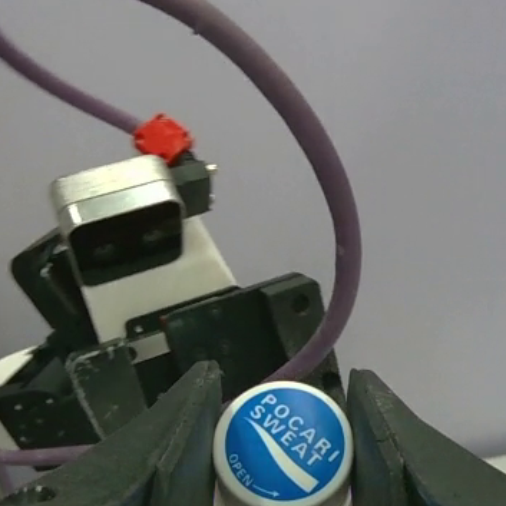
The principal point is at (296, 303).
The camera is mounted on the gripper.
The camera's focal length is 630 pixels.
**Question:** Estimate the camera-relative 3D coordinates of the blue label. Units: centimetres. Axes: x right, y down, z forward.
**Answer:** (-0.2, 2.9, 12.6)

